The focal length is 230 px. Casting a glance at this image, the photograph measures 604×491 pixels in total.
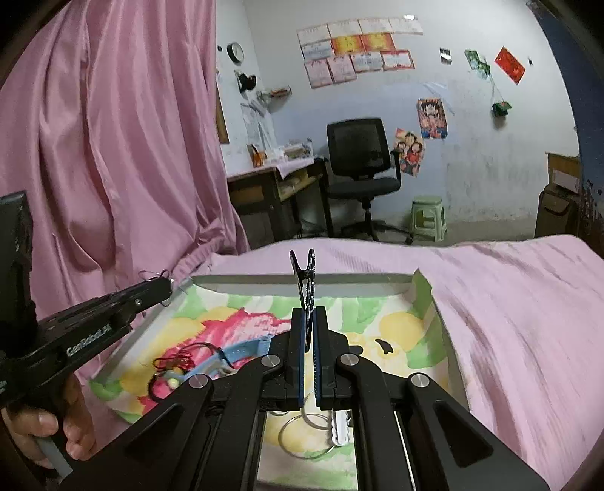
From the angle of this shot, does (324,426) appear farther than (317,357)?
Yes

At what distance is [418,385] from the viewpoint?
60 millimetres

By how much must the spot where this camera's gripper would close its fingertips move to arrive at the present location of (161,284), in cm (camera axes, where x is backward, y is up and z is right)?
(-2.9, 1.3, -11.4)

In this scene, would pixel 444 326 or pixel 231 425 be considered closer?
pixel 231 425

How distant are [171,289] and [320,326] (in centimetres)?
13.5

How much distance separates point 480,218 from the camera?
1699mm

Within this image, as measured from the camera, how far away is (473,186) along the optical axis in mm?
1614

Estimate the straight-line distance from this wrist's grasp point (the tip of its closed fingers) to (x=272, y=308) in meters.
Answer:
0.184

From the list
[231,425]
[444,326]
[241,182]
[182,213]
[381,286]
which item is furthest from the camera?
[241,182]

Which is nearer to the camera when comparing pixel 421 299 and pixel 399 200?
pixel 421 299

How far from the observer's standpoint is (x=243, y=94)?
139.7cm

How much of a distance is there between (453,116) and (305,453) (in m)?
2.256

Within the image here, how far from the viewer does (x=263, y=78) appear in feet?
5.519

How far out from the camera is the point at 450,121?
1.446 meters

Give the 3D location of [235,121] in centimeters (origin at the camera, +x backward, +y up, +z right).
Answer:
(-132.3, 89.1, -45.6)

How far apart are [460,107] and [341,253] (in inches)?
79.95

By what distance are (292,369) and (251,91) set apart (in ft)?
6.562

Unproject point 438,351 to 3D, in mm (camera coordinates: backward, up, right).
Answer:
(-178, -91, 127)

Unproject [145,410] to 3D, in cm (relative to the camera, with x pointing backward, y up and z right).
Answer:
(-14.5, -15.0, -15.2)

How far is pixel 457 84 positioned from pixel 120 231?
242.2 cm

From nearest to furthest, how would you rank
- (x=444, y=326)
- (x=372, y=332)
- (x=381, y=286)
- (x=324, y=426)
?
(x=324, y=426), (x=444, y=326), (x=372, y=332), (x=381, y=286)

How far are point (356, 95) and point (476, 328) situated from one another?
2009 mm

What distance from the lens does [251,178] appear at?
909 millimetres

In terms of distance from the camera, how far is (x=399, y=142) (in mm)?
1673

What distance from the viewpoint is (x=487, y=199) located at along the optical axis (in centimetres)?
160.6

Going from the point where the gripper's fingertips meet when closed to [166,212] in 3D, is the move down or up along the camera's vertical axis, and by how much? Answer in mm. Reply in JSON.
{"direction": "up", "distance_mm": 184}

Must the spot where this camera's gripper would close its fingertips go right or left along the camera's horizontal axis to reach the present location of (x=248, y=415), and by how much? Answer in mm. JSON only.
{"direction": "left", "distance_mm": 17}
